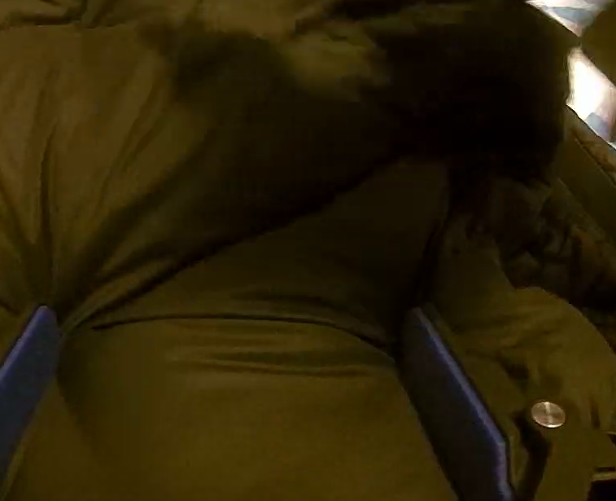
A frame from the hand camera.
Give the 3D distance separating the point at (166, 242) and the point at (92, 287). 0.9 inches
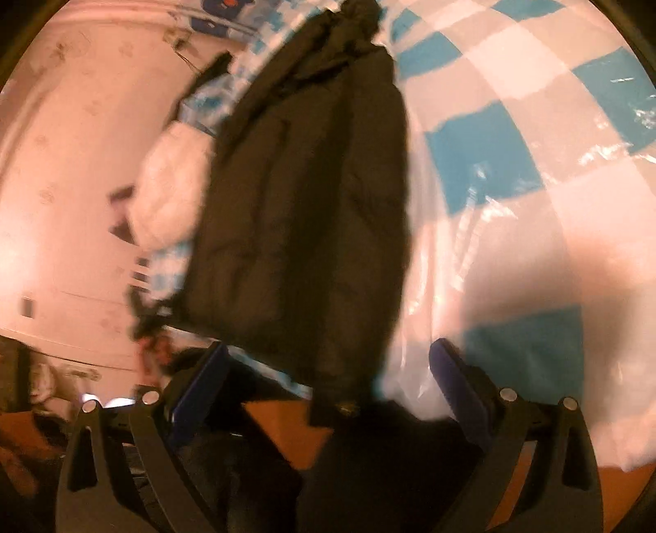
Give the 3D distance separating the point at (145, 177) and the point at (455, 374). 35.3 inches
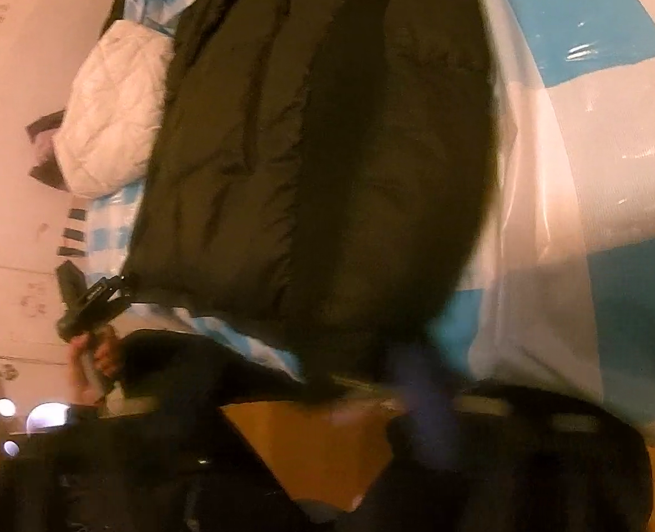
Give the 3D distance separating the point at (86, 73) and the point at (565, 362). 35.8 inches
